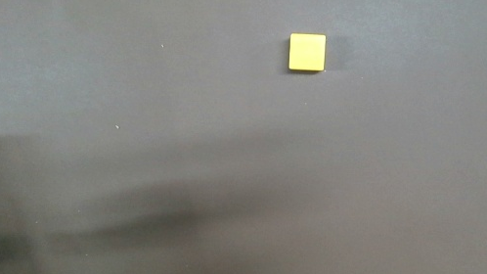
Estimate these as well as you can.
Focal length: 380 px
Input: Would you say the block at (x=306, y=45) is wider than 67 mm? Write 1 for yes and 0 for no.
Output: 0
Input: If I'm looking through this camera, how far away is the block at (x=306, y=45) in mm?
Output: 542 mm.
